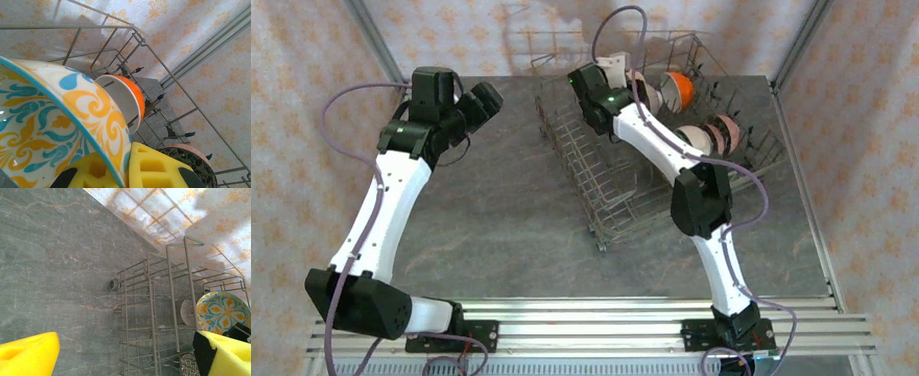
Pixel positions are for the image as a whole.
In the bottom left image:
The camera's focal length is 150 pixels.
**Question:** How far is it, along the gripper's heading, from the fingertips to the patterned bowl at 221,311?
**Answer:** around 25.7 cm

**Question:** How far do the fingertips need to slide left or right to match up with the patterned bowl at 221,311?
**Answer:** right by 24.8 cm

